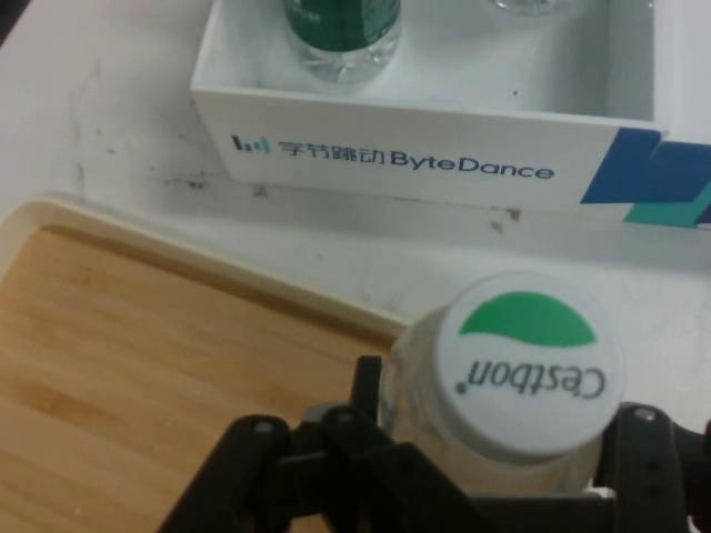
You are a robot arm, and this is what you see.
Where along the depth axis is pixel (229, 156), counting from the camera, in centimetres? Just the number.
33.9

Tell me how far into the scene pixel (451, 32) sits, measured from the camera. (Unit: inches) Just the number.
15.3

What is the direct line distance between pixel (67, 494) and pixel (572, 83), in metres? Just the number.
0.327

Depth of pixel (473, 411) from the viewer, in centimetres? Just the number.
12.4

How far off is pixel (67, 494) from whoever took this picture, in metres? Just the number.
0.307

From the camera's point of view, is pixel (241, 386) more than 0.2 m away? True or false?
true

